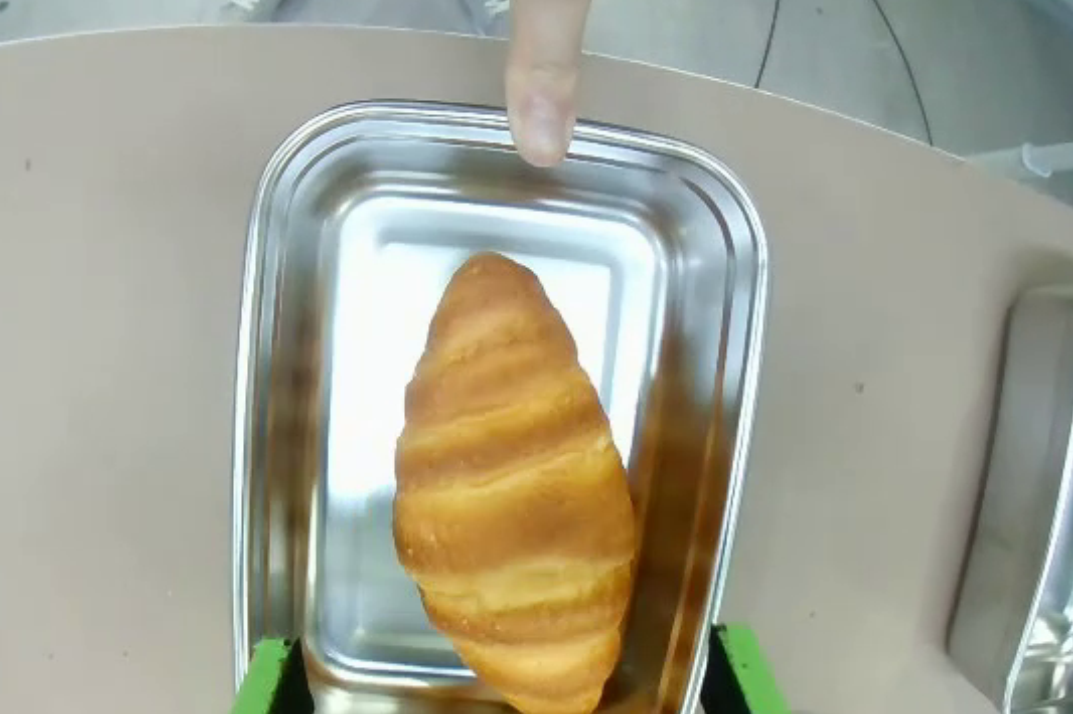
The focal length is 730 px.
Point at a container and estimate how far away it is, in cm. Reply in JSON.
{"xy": [641, 236], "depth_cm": 21.4}
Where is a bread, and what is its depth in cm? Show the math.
Pixel: (512, 507)
Edge pixels: (397, 490), (627, 490)
Apparent span = 627 - 397 = 230 px
Real span ≈ 6.3 cm
Distance from the camera = focal length · real span / apparent span = 730 · 6.3 / 230 = 20.0 cm
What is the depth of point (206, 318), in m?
0.216
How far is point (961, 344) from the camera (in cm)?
23.3
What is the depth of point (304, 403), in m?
0.215
